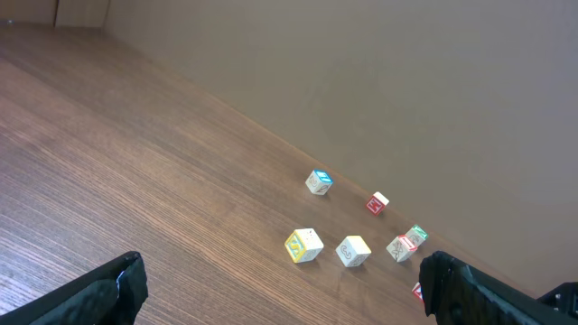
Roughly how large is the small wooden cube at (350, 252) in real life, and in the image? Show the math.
True span ≈ 4.0 cm
Opposite edges: (342, 261), (363, 240)
Span in pixels = √((363 − 342)² + (261 − 240)²) = 30 px
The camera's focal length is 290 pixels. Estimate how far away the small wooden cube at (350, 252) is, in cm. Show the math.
Depth = focal length × true span ÷ span in pixels = 290 × 4.0 ÷ 30 = 38.7 cm
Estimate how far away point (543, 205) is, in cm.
56.9
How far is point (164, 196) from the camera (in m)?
0.328
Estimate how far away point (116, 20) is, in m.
0.611
